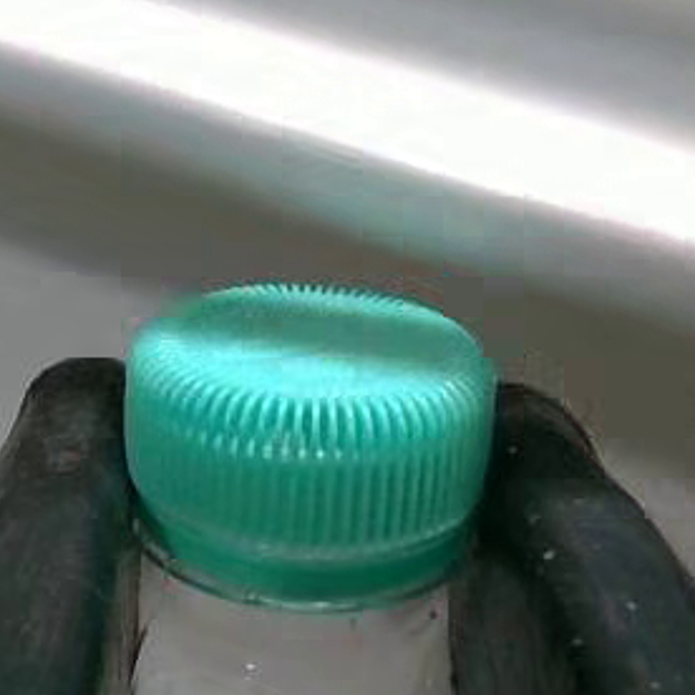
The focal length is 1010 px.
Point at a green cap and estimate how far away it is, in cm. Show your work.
Pixel: (305, 424)
Edge pixels: (126, 432), (488, 460)
Size in the image = √((488 - 126)² + (460 - 432)²) = 363 px
True size ≈ 2.8 cm
Depth = focal length · true size / size in the image = 1010 · 2.8 / 363 = 7.8 cm
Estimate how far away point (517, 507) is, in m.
0.08
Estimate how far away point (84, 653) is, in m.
0.06
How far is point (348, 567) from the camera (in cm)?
7.5
